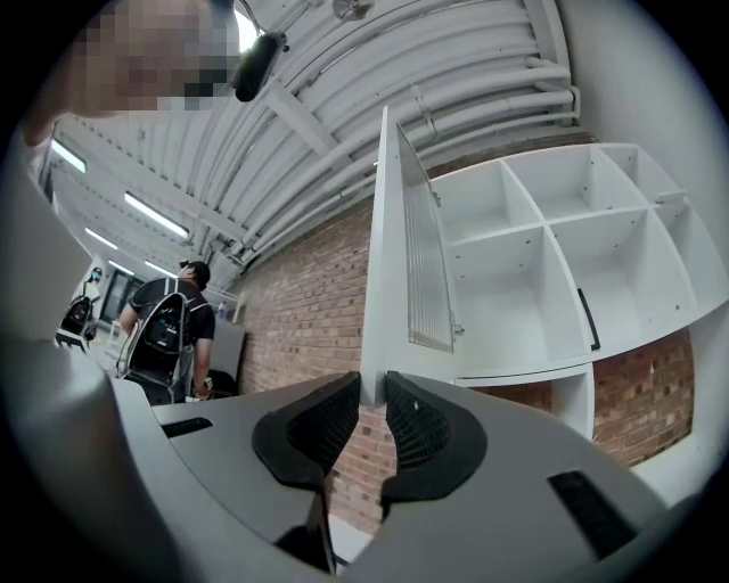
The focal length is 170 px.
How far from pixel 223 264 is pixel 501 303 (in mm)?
3751

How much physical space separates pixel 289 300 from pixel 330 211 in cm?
88.5

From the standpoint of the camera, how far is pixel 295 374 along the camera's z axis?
1.03 metres

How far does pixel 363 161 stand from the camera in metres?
1.03

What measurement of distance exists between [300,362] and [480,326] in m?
1.06

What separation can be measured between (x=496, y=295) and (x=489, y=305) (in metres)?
0.04

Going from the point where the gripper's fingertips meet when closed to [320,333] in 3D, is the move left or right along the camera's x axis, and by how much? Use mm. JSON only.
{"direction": "left", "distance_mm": 305}

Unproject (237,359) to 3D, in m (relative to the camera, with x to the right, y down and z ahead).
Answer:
(-1.450, 0.762, 1.525)

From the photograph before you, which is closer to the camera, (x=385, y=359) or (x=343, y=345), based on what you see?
(x=385, y=359)

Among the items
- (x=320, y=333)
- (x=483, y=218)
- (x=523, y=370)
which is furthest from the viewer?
(x=320, y=333)

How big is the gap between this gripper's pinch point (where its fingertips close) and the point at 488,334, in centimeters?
55.0

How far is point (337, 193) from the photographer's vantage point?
4.384 feet

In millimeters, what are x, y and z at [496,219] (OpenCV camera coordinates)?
(516, -289, 588)

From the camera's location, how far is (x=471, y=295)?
1.831 ft

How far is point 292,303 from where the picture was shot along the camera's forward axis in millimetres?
1366

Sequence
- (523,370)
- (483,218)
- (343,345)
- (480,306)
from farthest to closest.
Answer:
1. (343,345)
2. (483,218)
3. (480,306)
4. (523,370)

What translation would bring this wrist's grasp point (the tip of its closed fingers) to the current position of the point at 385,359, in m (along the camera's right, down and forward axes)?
(0.017, -0.004, 0.009)

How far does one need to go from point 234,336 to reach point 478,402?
7.153 feet

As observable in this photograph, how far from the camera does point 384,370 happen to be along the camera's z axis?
0.368 feet

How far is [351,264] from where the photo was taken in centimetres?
111.1

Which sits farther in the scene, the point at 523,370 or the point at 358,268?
the point at 358,268

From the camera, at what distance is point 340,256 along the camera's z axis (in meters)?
1.22

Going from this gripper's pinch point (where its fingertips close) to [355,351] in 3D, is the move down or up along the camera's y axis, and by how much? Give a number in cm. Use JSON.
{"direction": "down", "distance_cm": 26.1}

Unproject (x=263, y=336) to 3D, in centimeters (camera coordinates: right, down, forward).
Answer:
(-103.5, 45.7, 148.0)

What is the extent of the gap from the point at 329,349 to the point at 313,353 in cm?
14.4

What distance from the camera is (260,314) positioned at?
1.70m

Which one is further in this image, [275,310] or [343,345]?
[275,310]
